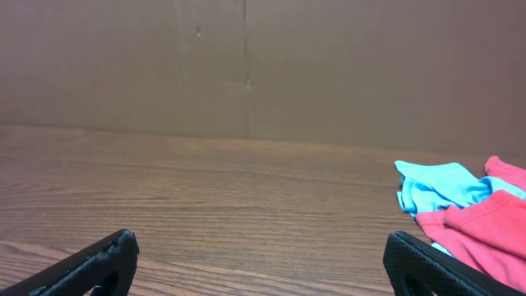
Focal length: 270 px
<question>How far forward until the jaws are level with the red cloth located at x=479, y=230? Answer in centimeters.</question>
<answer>approximately 17.8 cm</answer>
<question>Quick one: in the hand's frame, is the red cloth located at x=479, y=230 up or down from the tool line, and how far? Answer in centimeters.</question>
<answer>down 15.3 cm</answer>
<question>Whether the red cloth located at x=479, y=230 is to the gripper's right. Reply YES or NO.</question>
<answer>YES</answer>
